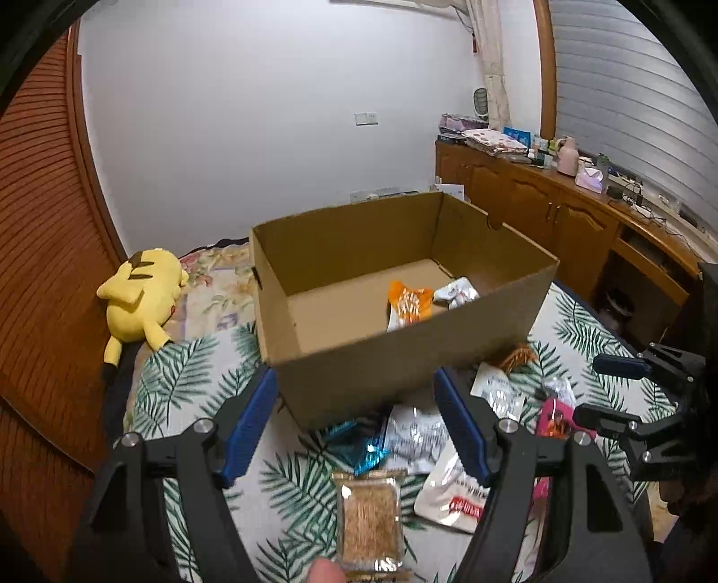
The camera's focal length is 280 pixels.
Q1. Depth to the surface at column 316, row 248, please.
A1. ~391 millimeters

Q2. depth of the surface at column 472, row 123
A2. ~1609 millimeters

Q3. Would you say the surface at column 463, row 256 lies more than 800 millimeters from where the camera is? Return a boolean.
A3. false

Q4. Give the depth of the surface at column 456, row 268 relative to the camera.
A4. ~423 millimeters

Q5. Seen from the camera, which is farther off, the surface at column 166, row 378 or the surface at column 258, row 164?
A5. the surface at column 258, row 164

Q6. Compute the depth of the surface at column 400, row 67 in camera coordinates.
A6. ~1461 millimeters

